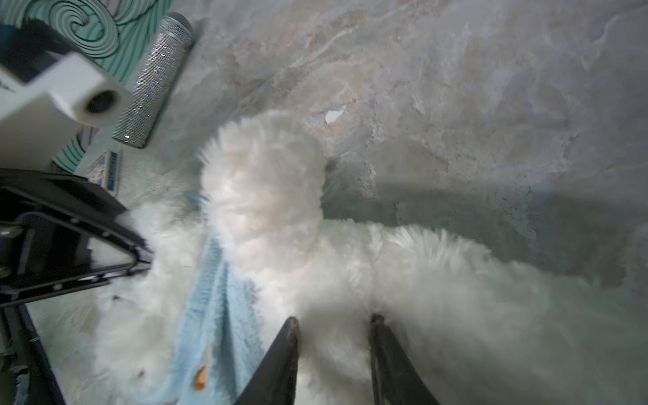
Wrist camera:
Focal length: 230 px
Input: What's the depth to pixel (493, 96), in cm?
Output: 17.8 cm.
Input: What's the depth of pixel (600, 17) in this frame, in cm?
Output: 16.5 cm.
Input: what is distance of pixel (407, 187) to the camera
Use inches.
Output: 7.2 in.
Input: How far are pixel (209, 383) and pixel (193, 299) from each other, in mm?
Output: 41 mm.
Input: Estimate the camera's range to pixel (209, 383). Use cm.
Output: 11.0 cm.
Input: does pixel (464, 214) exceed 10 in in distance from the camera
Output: No.
